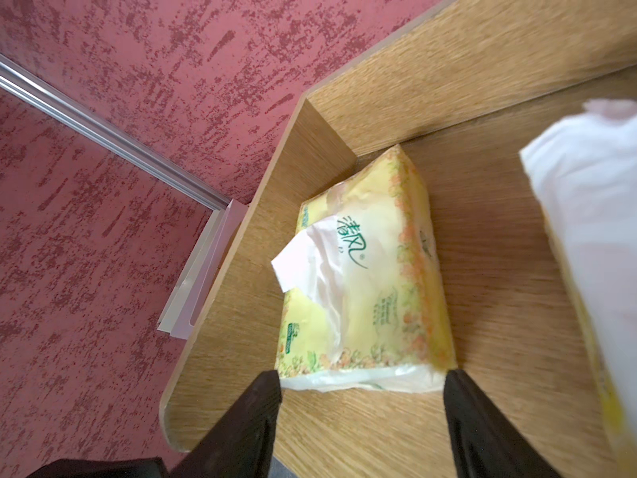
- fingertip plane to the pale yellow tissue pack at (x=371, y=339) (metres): 0.031
